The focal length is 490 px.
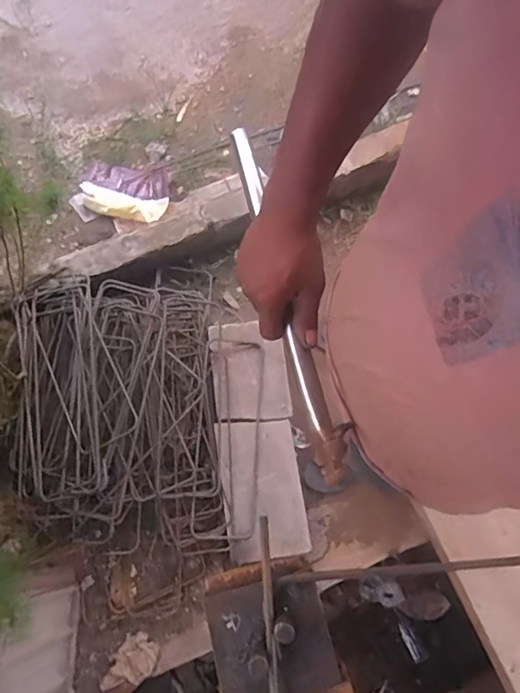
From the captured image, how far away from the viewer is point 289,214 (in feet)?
1.45

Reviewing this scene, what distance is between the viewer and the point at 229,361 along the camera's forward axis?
1.27 meters

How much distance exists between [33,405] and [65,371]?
11.2cm

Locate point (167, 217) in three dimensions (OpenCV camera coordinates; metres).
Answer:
(-0.265, -0.372, 1.402)

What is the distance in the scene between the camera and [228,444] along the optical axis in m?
1.25

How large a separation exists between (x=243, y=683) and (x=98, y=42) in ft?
5.10

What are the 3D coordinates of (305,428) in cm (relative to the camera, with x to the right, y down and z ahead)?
(11.9, 21.3, 126.6)

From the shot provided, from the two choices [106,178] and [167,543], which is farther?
[106,178]

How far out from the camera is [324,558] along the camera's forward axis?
124.7 cm

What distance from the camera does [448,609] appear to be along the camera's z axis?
5.628 ft

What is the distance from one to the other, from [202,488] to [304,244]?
939 millimetres

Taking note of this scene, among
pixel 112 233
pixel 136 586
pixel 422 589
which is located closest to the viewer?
pixel 136 586

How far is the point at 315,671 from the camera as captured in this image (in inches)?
16.18

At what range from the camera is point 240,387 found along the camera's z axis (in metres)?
1.27

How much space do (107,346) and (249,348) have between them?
0.36 metres

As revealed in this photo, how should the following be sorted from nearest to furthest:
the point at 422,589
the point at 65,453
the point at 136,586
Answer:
the point at 65,453
the point at 136,586
the point at 422,589

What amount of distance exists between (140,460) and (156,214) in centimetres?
71.4

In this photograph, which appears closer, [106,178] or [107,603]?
[107,603]

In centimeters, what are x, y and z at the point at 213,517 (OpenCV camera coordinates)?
(-11.2, 41.4, 117.9)

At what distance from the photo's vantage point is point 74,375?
45.90 inches

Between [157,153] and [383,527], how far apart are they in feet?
4.14

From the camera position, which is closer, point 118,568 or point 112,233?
point 118,568

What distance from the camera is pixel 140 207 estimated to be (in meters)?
1.44
